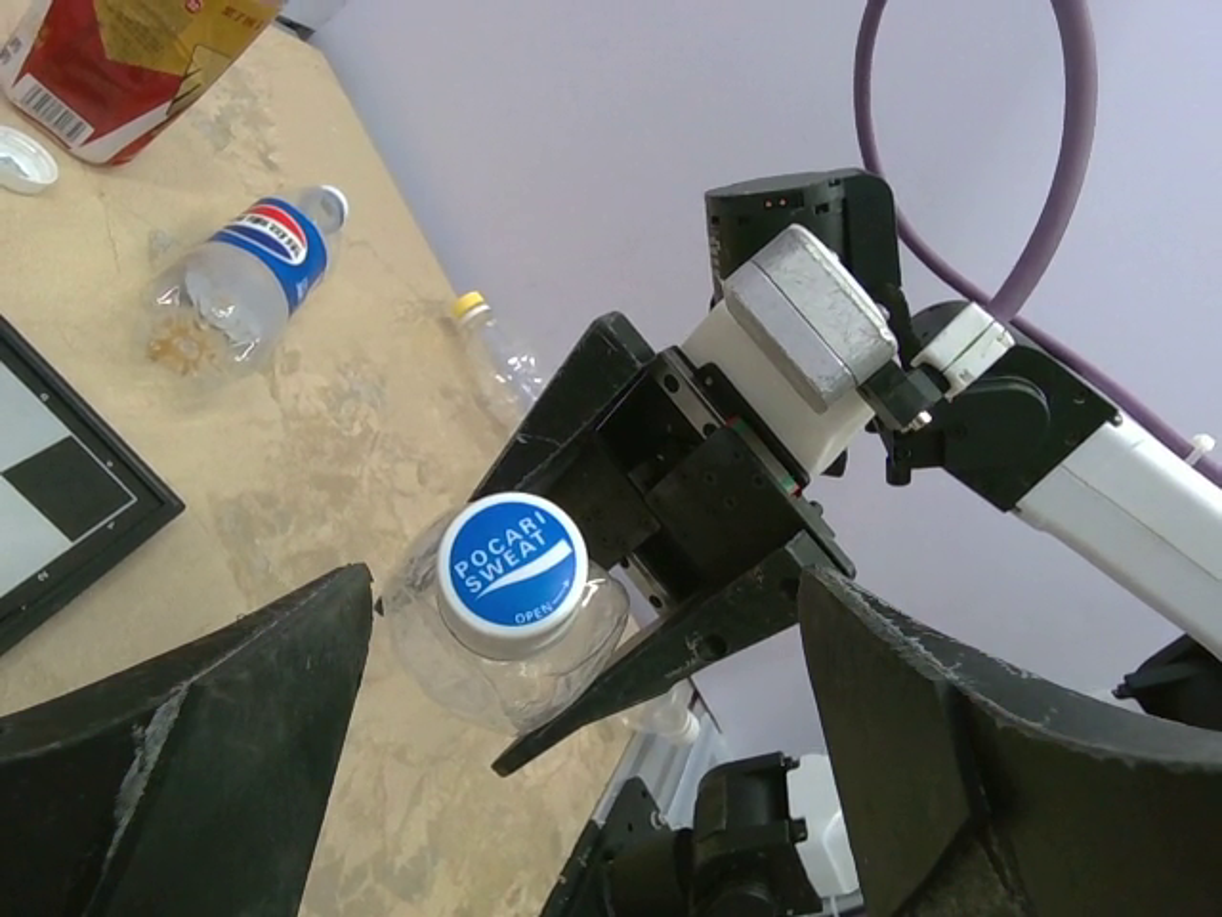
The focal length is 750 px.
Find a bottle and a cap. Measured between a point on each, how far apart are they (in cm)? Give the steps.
Bottle: at (226, 300), depth ≈ 36.7 cm
Cap: at (510, 558), depth ≈ 14.5 cm
Difference across the image ≈ 20.1 cm
Depth difference = 36.7 − 14.5 = 22.2 cm
Total distance = √(difference across the image² + depth difference²) = √(20.1² + 22.2²) = 29.9 cm
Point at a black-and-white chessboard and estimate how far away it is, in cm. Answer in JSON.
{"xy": [83, 501], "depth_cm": 29.7}
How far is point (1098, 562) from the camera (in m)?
0.314
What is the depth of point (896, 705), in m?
0.097
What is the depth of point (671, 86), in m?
0.671
